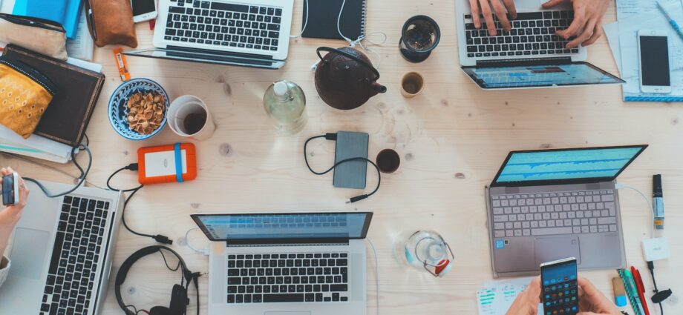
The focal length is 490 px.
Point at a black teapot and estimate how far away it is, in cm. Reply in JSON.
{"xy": [346, 78], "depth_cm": 98.3}
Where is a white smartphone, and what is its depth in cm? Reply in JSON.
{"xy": [654, 61], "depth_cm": 117.6}
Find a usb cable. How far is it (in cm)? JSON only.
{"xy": [340, 162], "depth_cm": 112.3}
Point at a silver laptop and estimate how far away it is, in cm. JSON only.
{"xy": [557, 209], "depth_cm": 111.2}
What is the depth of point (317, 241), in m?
1.072
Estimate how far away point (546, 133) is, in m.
1.158
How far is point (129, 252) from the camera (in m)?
1.097
